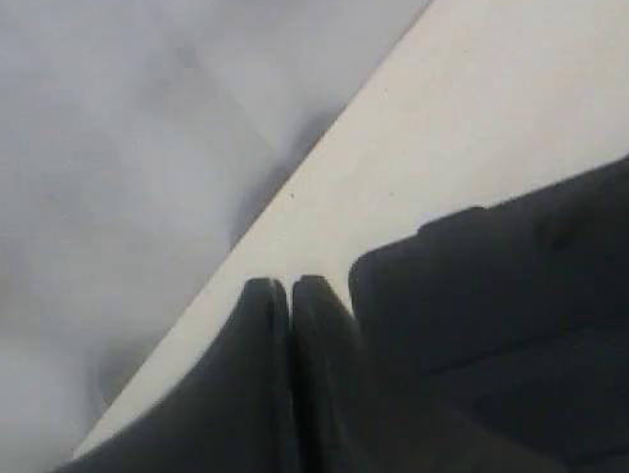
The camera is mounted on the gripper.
the spot at (213,58) camera range - 13.8 inches
the spot at (532,325) camera range - 8.1 inches
the spot at (245,95) camera range - 14.7 inches
the spot at (132,458) camera range - 2.5 inches
